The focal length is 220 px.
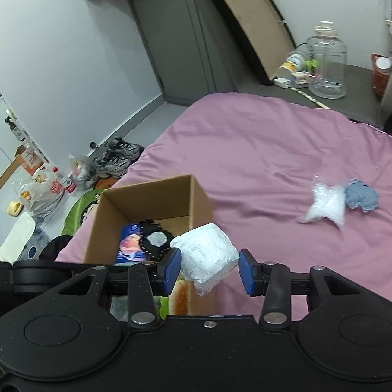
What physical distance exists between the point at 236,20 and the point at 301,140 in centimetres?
42.6

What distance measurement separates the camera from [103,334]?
0.047 metres

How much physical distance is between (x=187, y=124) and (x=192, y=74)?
0.941 meters

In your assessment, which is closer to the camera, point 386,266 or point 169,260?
point 169,260

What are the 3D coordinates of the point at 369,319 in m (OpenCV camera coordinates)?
(0.050, 0.036, 0.043)

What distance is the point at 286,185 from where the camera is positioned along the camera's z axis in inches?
13.51

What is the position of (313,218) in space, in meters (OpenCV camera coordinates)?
(0.165, 0.032, 0.286)

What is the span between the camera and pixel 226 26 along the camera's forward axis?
1.720 ft

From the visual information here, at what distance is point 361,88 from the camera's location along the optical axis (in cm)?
50.3

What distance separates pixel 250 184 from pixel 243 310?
0.202m

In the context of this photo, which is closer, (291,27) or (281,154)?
(281,154)

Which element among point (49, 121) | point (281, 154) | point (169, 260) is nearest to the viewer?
point (169, 260)

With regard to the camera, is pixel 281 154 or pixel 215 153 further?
pixel 215 153

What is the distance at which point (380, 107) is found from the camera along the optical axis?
45.1 centimetres

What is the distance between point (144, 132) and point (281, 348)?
1.487m

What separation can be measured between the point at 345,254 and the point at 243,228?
0.154 metres

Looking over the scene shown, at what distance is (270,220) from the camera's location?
317mm

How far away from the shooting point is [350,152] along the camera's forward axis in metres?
0.340

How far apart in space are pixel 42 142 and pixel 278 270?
1367 mm

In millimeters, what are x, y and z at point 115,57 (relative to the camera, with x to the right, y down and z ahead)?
(-515, -862, 1157)

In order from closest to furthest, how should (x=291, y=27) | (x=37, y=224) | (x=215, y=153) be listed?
(x=215, y=153) → (x=291, y=27) → (x=37, y=224)

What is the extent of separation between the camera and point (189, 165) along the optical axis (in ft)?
1.422

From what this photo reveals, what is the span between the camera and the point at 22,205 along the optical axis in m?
1.315
